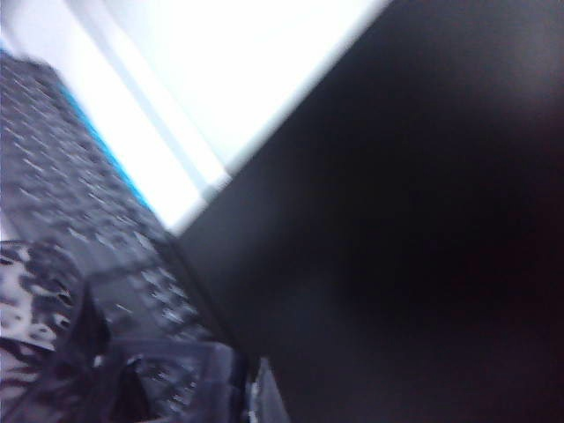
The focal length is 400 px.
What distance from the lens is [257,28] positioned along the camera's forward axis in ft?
1.19

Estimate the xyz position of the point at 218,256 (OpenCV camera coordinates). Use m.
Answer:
(-0.046, 0.031, 0.269)

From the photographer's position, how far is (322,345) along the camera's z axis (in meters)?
0.23

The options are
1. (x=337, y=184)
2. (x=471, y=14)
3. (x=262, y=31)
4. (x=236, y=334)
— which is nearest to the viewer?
(x=471, y=14)

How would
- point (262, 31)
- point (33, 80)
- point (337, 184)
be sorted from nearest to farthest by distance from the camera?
1. point (337, 184)
2. point (262, 31)
3. point (33, 80)

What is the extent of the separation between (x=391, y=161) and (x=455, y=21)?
0.231 feet

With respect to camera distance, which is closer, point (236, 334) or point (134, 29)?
point (236, 334)

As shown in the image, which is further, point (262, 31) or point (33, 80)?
point (33, 80)

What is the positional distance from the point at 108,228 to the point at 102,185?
5.6 cm

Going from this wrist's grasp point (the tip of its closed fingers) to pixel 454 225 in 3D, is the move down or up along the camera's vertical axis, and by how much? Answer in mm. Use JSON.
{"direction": "up", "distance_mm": 30}

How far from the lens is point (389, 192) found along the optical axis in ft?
0.68

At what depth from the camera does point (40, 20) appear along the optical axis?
1.604ft

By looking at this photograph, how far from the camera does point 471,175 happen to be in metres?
0.19

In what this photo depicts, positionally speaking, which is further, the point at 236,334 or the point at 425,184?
the point at 236,334

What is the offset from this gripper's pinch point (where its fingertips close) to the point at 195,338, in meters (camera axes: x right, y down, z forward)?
(-0.067, 0.069, 0.237)

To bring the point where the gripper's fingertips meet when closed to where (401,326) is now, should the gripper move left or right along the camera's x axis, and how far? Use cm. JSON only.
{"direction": "right", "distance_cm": 6.8}

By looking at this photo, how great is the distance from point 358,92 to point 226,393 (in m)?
0.17

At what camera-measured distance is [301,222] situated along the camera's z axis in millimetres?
234

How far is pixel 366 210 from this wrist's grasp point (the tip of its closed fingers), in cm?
13.5

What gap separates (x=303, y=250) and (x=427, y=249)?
70 mm

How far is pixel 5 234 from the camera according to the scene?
0.29m

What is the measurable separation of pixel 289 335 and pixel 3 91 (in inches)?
14.16

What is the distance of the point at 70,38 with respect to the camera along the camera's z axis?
46.5 cm

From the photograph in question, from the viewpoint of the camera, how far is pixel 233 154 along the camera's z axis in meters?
0.39

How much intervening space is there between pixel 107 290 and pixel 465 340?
0.25m

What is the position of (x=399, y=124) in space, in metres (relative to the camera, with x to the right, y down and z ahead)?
(0.057, -0.043, 0.204)

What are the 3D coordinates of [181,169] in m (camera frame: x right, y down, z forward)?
(-0.106, -0.041, 0.406)
